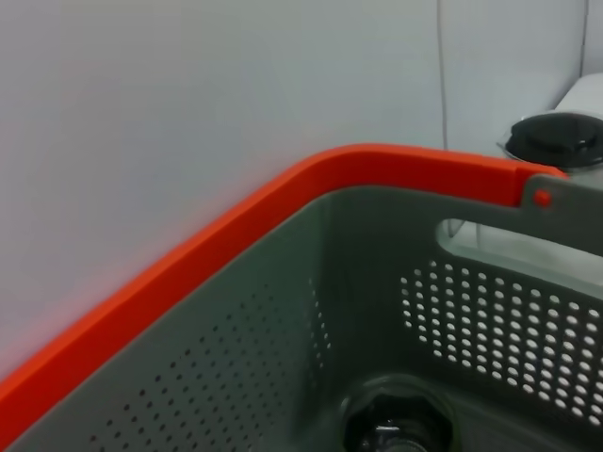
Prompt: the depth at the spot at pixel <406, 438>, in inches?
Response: 15.4 inches

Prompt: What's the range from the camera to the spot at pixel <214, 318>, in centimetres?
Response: 31.2 centimetres

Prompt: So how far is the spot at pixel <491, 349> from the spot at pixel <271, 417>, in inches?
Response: 5.8 inches

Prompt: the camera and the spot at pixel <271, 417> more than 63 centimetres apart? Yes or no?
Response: No

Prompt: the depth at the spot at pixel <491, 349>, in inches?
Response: 14.5 inches

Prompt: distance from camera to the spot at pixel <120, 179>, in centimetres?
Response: 26.1 centimetres

